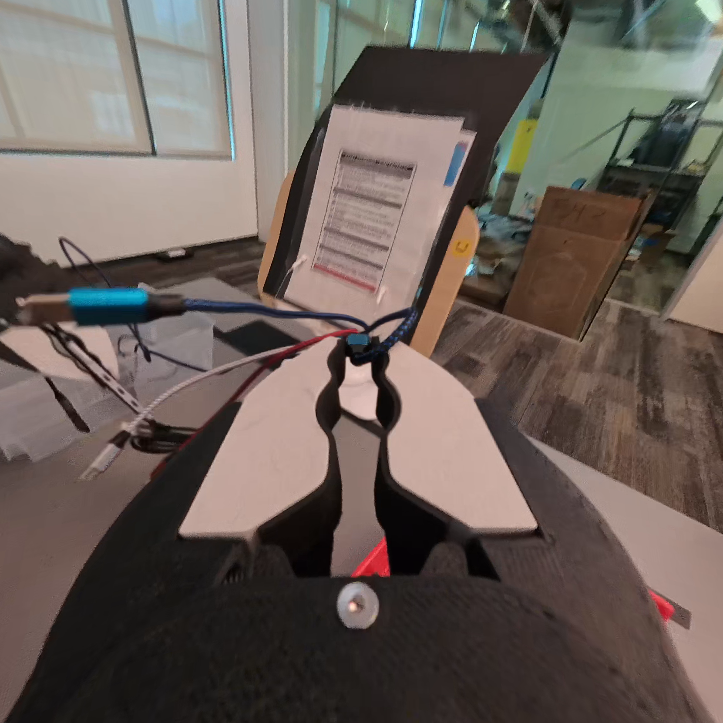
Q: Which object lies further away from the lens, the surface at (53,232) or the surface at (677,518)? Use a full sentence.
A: Of the surface at (53,232) and the surface at (677,518), the camera is farther from the surface at (53,232).
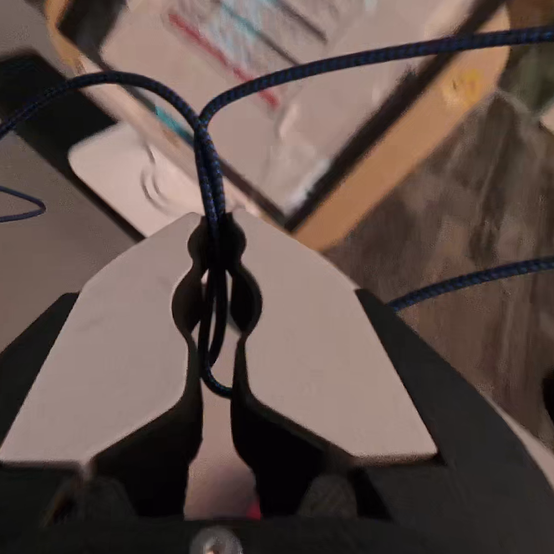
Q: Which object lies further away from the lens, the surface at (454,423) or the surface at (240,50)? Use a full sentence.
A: Of the surface at (454,423) and the surface at (240,50), the camera is farther from the surface at (240,50).
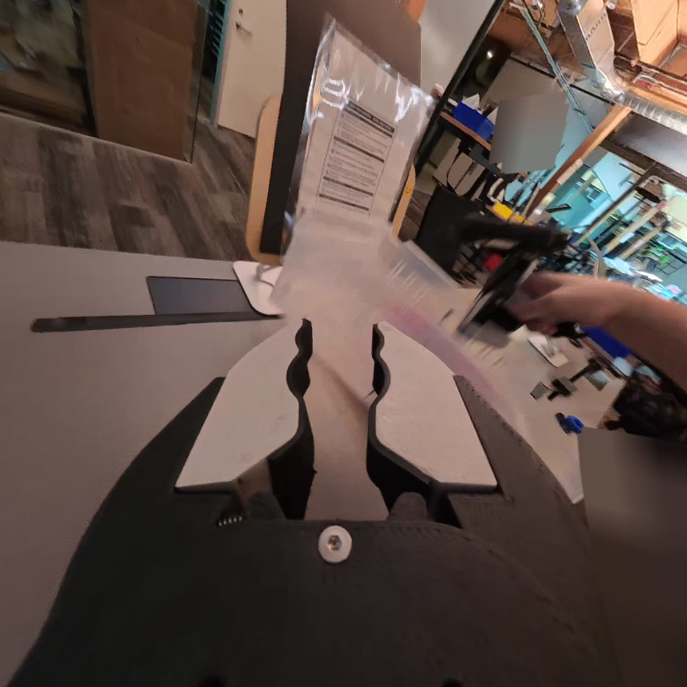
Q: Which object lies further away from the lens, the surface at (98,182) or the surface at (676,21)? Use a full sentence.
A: Of the surface at (98,182) and the surface at (676,21), the camera is farther from the surface at (676,21).
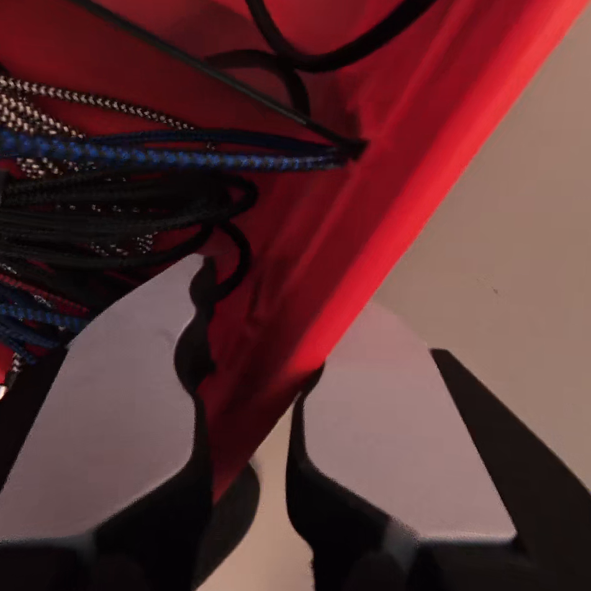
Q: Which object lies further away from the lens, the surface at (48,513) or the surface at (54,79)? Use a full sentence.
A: Of the surface at (48,513) and the surface at (54,79), the camera is farther from the surface at (54,79).
